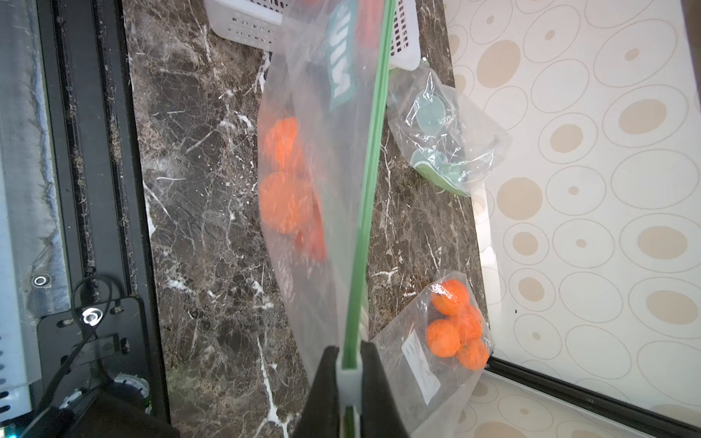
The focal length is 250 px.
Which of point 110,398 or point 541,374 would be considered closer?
point 110,398

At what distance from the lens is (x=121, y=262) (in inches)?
10.16

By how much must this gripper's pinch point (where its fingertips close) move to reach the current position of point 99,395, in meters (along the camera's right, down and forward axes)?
(-0.168, 0.060, 0.069)

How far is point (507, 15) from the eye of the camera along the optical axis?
0.61 meters

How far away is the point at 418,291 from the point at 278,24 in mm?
487

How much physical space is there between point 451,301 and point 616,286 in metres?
0.35

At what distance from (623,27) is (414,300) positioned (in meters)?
0.63

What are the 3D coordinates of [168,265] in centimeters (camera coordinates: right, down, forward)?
(-20.9, 5.2, 28.1)

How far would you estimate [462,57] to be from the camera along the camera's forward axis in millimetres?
709

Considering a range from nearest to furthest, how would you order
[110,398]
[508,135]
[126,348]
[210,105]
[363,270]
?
[363,270] → [110,398] → [126,348] → [210,105] → [508,135]

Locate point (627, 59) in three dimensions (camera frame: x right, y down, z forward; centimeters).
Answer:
(53.2, -28.3, 46.8)

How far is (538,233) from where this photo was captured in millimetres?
612

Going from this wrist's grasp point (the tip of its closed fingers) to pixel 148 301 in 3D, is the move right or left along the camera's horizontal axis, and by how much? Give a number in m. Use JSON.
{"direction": "left", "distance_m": 0.221}

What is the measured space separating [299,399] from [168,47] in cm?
46.8

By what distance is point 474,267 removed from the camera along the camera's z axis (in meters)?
0.66

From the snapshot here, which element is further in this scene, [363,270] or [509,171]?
[509,171]

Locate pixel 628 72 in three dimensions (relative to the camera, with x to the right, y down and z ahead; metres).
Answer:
(0.536, -0.260, 0.468)

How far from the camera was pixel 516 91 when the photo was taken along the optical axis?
61.8 cm

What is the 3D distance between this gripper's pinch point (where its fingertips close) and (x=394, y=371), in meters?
0.43

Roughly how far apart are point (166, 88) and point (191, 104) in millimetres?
28

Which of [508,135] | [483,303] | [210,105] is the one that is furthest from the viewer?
[483,303]

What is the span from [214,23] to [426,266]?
1.744 feet

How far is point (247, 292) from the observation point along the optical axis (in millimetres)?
326

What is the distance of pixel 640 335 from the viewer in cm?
48.4

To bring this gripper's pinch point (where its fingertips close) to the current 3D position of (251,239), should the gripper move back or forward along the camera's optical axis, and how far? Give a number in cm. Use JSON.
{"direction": "forward", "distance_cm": 24.1}

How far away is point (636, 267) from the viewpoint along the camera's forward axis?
1.580 feet

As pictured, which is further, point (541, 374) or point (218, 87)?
point (541, 374)
